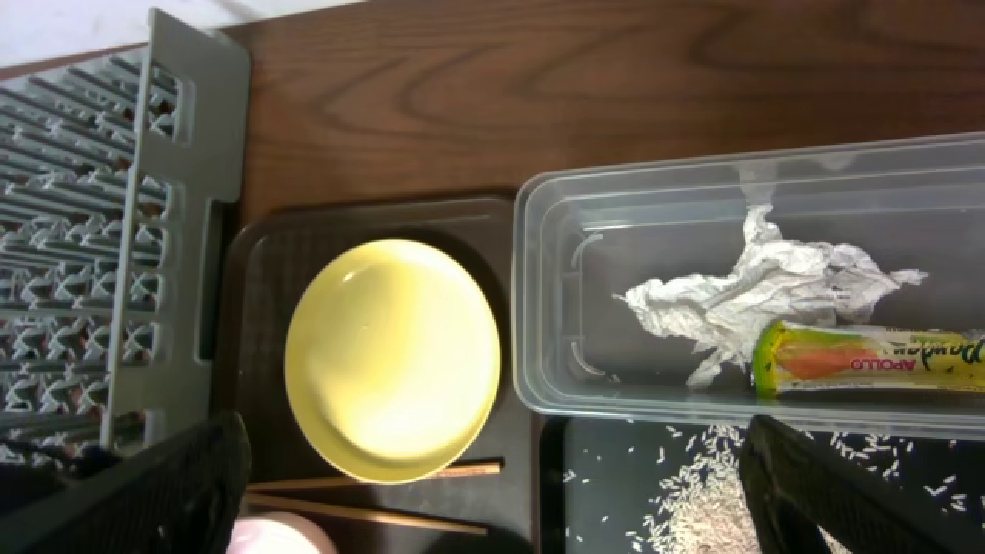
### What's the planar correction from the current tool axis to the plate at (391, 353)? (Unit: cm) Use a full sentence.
The sideways and vertical offset from the gripper's axis to the plate at (391, 353) is 8.0 centimeters to the left and 15.4 centimeters down.

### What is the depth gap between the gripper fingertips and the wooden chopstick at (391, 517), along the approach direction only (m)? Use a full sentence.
Projected onto the approach axis, the distance from the fingertips to the wooden chopstick at (391, 517) comes to 0.199 meters.

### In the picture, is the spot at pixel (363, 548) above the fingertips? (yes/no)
No.

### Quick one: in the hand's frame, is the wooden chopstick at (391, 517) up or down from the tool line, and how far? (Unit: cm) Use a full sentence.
The gripper's vertical error to the wooden chopstick at (391, 517), expressed in its own frame, is 25.9 centimeters down.

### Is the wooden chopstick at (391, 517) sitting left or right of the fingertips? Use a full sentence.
For alignment with the wooden chopstick at (391, 517), the direction of travel is left.

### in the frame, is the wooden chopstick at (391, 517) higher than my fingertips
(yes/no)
No.

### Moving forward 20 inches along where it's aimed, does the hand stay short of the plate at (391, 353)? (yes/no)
No.

